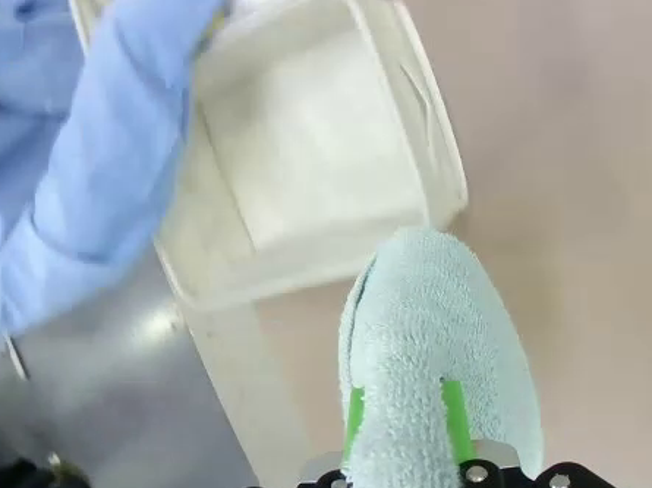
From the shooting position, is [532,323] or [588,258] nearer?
[588,258]

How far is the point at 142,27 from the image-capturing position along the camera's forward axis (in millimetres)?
382

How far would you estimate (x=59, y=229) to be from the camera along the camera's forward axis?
1.398 feet

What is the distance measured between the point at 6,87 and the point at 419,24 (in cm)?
46.1

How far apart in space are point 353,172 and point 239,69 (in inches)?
6.47

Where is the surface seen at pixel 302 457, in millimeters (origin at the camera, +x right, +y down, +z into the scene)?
(-97, 832, 1958)

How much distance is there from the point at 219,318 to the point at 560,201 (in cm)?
159.2

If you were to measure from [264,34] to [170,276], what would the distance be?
25.5cm

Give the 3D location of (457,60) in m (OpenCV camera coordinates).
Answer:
(0.126, -0.178, 0.483)

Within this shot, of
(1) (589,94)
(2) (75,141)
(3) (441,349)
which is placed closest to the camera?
(3) (441,349)

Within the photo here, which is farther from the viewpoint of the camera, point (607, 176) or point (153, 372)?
point (153, 372)

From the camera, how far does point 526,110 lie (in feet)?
1.54

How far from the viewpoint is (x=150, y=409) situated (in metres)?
2.31

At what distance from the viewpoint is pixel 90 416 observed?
8.497 feet

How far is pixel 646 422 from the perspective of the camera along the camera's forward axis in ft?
1.64

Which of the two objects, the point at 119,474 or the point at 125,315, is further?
the point at 119,474

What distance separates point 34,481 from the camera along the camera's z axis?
8.979 feet

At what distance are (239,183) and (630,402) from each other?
0.52 metres

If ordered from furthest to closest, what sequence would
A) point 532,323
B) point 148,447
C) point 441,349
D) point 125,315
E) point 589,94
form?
point 148,447, point 125,315, point 532,323, point 589,94, point 441,349

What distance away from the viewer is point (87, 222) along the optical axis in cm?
42.7

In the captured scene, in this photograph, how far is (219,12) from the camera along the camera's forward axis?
0.41 m

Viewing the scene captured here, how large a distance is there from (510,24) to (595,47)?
0.08m

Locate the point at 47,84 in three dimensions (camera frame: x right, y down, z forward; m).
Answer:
(-0.337, -0.196, 0.564)
